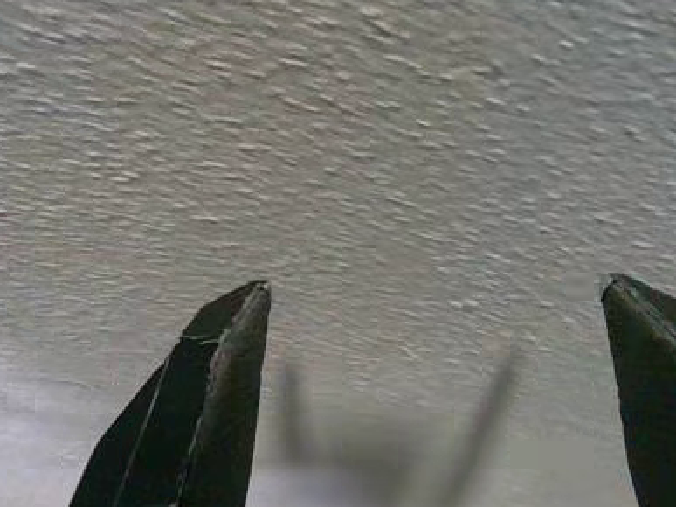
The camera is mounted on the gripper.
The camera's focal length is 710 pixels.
The image puts point x=600, y=156 at a depth of 12.0 cm.
Point x=434, y=6 is at a depth of 9.7 cm.
The distance from the camera to point x=296, y=268 is 15.7 cm.
